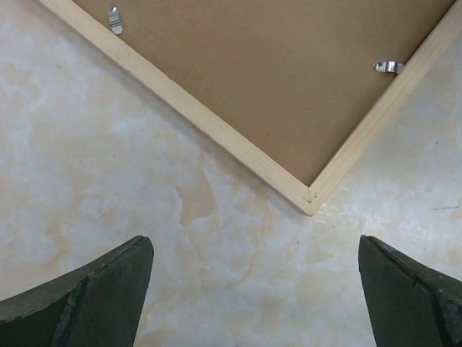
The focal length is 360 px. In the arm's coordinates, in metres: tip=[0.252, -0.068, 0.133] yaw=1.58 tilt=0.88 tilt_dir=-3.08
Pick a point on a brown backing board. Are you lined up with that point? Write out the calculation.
Brown backing board: pixel (270, 59)
Spot straight below the gripper: (266, 228)
Error right in the image ≈ 0.003 m
Error up in the image ≈ 0.125 m
Image right, in the arm's axes = (cos(yaw), sin(yaw)) = (cos(1.58), sin(1.58)) = (-0.009, 1.000)
Image up, in the arm's axes = (-sin(yaw), cos(yaw)) = (-1.000, -0.009)
Move = error right × image right + error up × image up = 0.003 × (-0.009, 1.000) + 0.125 × (-1.000, -0.009) = (-0.125, 0.002) m
Target = tip + move = (0.252, -0.068) + (-0.125, 0.002) = (0.127, -0.066) m
Distance to move = √((-0.125)² + 0.002²) = 0.125 m
Lined up (within 0.02 m)? 0.125 ≥ 0.02, so no
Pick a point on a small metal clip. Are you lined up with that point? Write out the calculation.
Small metal clip: pixel (393, 67)
Spot straight below the gripper: (266, 228)
Error right in the image ≈ 0.091 m
Error up in the image ≈ 0.117 m
Image right, in the arm's axes = (cos(yaw), sin(yaw)) = (cos(1.58), sin(1.58)) = (-0.009, 1.000)
Image up, in the arm's axes = (-sin(yaw), cos(yaw)) = (-1.000, -0.009)
Move = error right × image right + error up × image up = 0.091 × (-0.009, 1.000) + 0.117 × (-1.000, -0.009) = (-0.118, 0.090) m
Target = tip + move = (0.252, -0.068) + (-0.118, 0.090) = (0.134, 0.022) m
Distance to move = √((-0.118)² + 0.090²) = 0.148 m
Lined up (within 0.02 m)? 0.148 ≥ 0.02, so no
